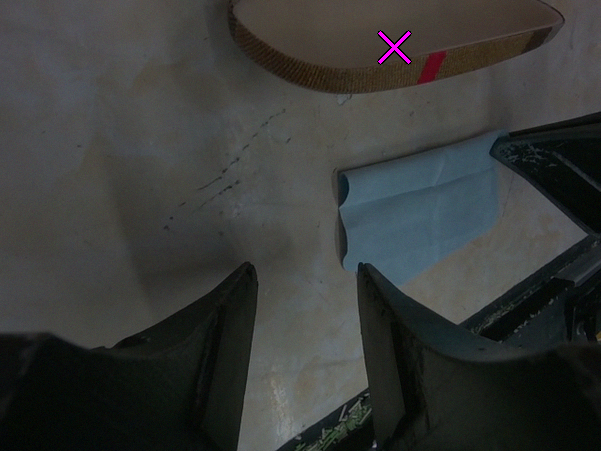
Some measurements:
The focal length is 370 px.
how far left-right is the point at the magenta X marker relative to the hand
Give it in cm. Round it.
right 3 cm
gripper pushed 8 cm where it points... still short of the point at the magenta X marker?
no
